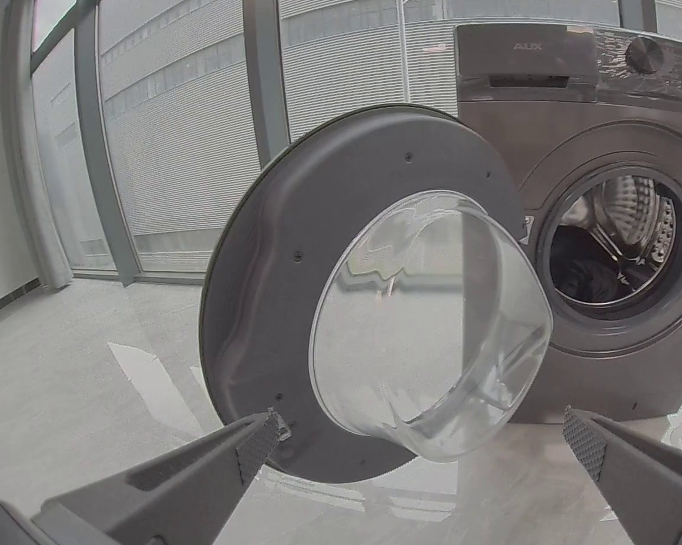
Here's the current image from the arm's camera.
Input: i need the depth for the point at 355,333
Output: 276 mm
Input: i need the depth for the point at 521,38
Output: 315 mm
Input: i need the depth for the point at 411,169
Output: 257 mm
Input: i need the depth for the point at 194,340
Output: 1324 mm
Input: i need the depth for the point at 171,213
Output: 1789 mm
